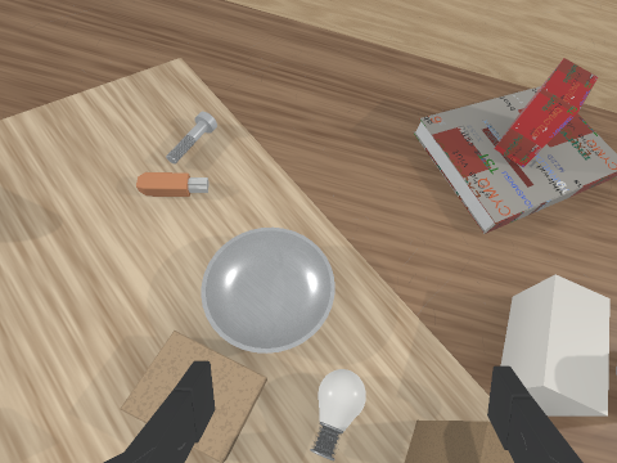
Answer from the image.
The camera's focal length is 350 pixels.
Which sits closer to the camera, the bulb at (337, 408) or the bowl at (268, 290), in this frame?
bulb

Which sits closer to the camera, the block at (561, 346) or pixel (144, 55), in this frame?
block at (561, 346)

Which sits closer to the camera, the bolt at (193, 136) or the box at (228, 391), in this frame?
box

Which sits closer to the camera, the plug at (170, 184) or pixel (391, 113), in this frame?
plug at (170, 184)

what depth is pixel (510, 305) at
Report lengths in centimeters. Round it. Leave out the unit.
29

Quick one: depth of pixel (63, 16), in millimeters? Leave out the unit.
408

